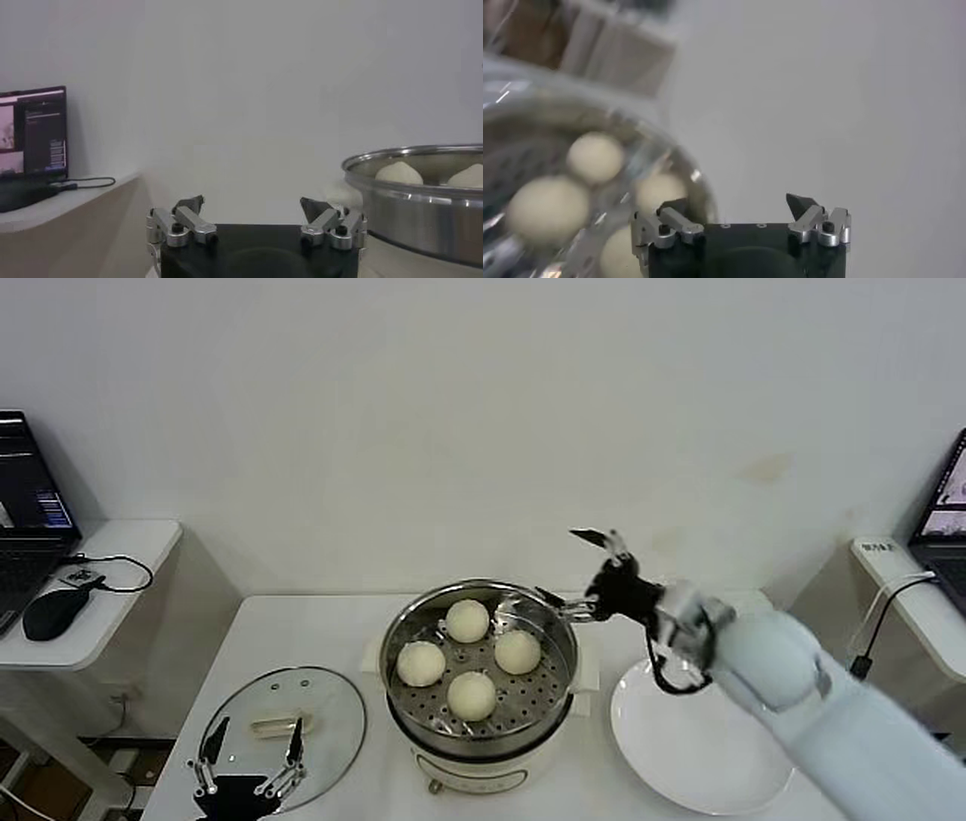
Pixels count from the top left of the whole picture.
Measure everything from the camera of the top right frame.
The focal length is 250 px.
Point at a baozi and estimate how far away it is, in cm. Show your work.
Pixel: (594, 156)
Edges: (575, 141), (617, 173)
Span in the image = √((617 - 575)² + (173 - 141)²) = 53 px
Physical span ≈ 7.6 cm
Depth = focal length × physical span / span in the image = 250 × 7.6 / 53 = 35.8 cm
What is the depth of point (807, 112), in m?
0.508
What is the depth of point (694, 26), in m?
0.819
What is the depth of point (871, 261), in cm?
39.3
